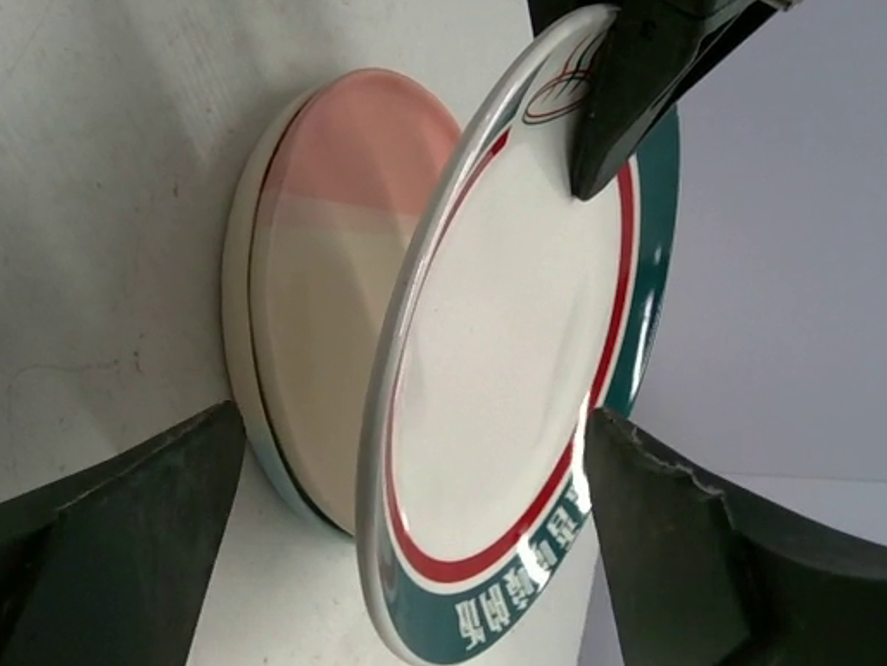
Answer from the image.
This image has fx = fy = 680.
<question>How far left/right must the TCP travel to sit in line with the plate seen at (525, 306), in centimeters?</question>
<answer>3 cm right</answer>
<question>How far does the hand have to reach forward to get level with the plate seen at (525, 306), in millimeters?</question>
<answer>73 mm</answer>
